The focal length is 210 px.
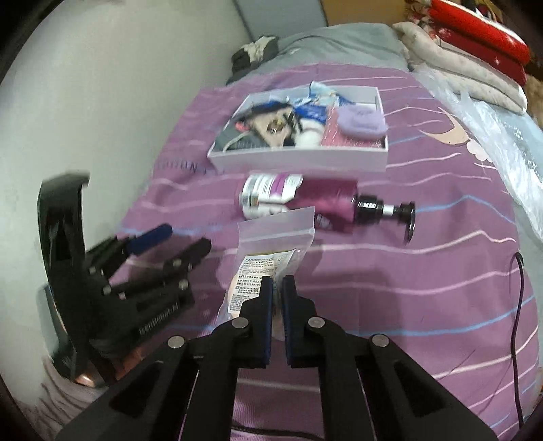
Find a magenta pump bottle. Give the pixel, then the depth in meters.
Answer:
[305, 200], 0.201 meters

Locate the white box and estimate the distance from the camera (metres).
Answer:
(299, 158), 0.265 metres

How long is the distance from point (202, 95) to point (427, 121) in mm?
541

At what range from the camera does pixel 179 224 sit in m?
0.27

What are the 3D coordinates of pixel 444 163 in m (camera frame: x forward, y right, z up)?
(0.198, 0.221, 0.084)

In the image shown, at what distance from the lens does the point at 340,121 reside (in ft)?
0.74

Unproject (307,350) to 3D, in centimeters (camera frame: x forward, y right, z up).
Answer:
(6.8, 1.2, -4.6)

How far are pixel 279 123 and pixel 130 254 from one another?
25.9 centimetres

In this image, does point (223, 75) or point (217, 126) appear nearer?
point (217, 126)

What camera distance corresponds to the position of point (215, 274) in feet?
0.69

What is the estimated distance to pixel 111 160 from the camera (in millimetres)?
373

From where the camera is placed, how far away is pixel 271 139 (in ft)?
0.91

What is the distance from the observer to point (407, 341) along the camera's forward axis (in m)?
0.13

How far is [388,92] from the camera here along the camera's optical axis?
0.989ft

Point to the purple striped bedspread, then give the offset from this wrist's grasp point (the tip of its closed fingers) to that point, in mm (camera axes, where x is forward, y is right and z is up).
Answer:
(424, 288), offset (22, 137, -20)

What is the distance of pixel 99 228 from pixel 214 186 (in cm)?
34.5

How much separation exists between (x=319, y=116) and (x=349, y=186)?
0.16 meters

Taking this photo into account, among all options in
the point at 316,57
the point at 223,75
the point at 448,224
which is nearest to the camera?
the point at 448,224

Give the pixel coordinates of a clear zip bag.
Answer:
(268, 268)

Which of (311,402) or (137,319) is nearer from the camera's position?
(137,319)

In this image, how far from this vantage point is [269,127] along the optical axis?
0.926 feet
